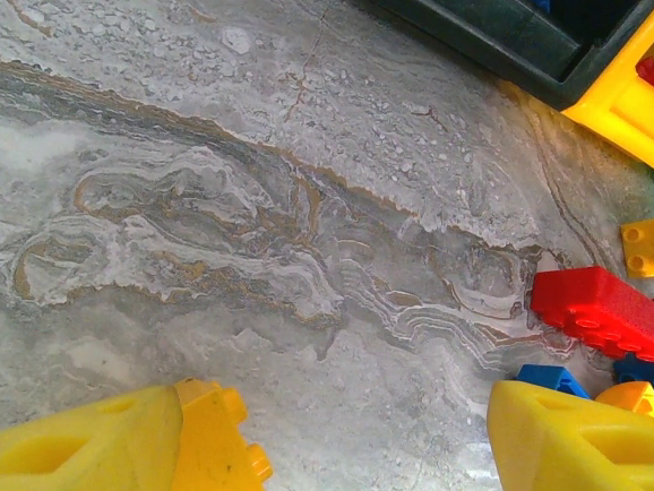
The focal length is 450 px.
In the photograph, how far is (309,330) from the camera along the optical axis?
0.153m

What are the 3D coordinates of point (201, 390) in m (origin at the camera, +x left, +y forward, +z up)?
(0.030, 0.107, -0.035)

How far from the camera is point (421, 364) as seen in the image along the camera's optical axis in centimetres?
17.3

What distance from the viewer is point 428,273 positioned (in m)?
0.183

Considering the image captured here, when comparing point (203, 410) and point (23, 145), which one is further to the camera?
point (23, 145)

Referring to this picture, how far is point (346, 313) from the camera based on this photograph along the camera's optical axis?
16.1 cm

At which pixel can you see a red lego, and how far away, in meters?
(603, 310), 0.185 meters

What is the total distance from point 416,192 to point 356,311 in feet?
0.193

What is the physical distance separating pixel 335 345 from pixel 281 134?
0.256ft

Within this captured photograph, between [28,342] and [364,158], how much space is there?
127 millimetres

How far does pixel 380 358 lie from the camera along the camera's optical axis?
0.165 m

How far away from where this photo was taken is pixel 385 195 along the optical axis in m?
0.179

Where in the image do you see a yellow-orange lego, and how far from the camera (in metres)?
(216, 450), 0.100 metres

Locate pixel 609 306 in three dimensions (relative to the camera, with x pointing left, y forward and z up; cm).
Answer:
(-11.9, 18.6, -2.6)

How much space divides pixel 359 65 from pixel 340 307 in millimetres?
101

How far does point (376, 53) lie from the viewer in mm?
190

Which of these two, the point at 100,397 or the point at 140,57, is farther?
the point at 140,57

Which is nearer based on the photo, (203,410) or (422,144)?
(203,410)

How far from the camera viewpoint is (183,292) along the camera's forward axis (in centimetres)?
13.5
